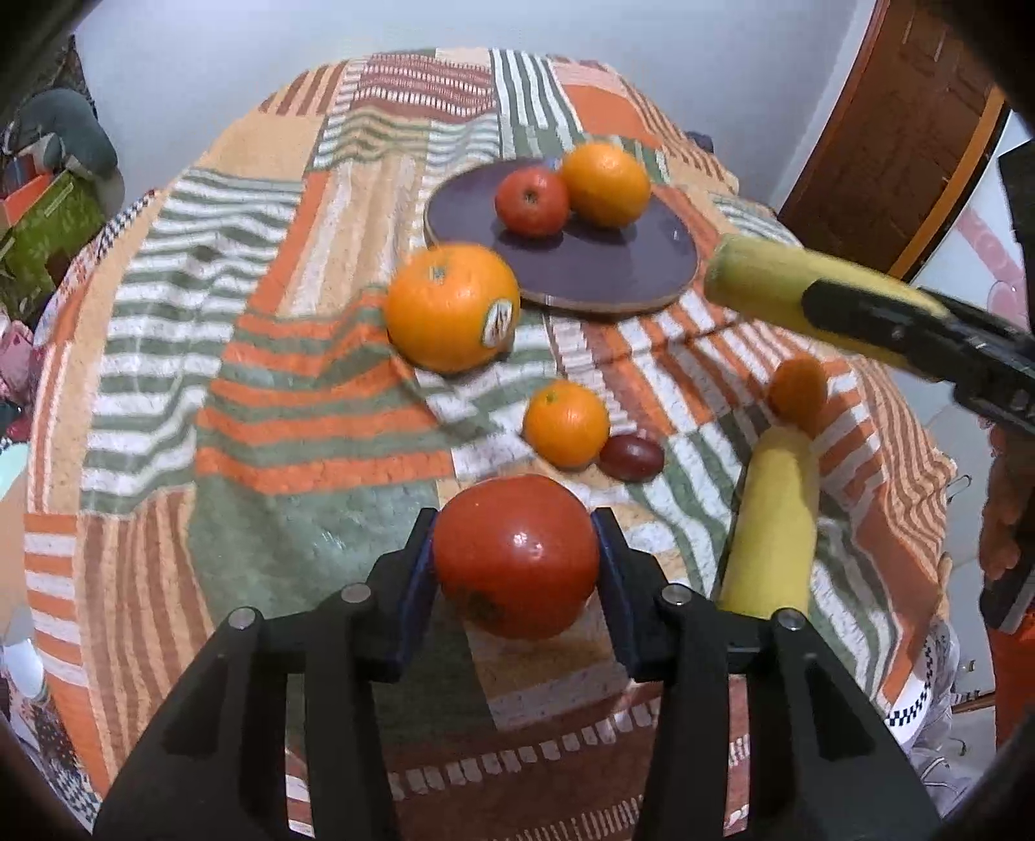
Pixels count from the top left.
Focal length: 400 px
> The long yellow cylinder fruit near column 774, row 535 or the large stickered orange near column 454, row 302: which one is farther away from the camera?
The large stickered orange.
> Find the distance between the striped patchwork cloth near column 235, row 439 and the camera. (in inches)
5.5 inches.
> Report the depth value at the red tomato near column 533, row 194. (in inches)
8.7 inches.
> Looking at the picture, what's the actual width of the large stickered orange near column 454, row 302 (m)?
0.061 meters.
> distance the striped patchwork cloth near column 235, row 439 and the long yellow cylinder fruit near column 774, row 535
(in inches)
8.8 inches.
